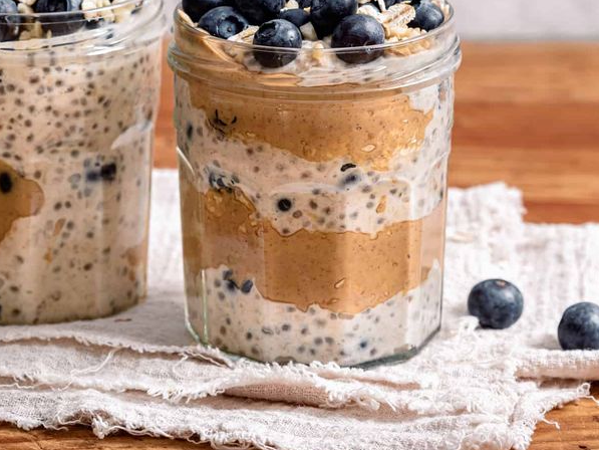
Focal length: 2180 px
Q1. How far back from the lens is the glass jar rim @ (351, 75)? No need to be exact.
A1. 62 cm

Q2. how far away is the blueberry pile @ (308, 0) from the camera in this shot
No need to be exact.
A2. 64 cm

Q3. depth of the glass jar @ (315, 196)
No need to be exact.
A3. 63 cm

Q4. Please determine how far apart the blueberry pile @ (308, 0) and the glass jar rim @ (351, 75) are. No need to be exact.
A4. 3 cm

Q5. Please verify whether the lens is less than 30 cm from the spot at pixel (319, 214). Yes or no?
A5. no

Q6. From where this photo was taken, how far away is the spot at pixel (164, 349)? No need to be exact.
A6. 66 cm

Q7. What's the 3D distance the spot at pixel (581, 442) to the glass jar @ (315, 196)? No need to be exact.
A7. 10 cm

